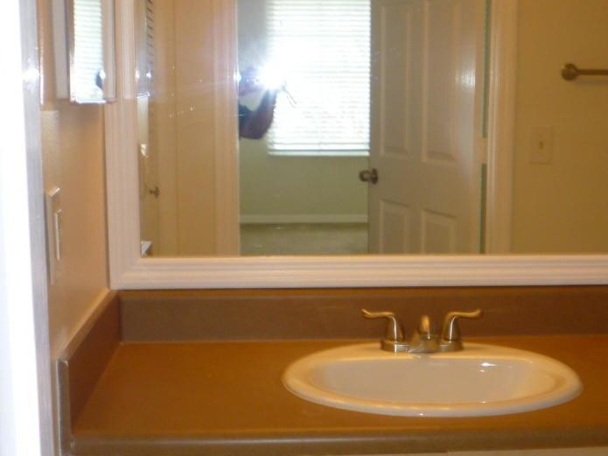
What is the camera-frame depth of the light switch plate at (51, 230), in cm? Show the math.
Edge pixels: (52, 187), (53, 285)
Physical size parallel to the image plane: about 13.4 cm
Size in pixels = sqrt((53 - 52)^2 + (285 - 187)^2) = 98 px
Focal length: about 1000 px
Depth = focal length * physical size / size in pixels = 1000 * 13.4 / 98 = 136.7 cm
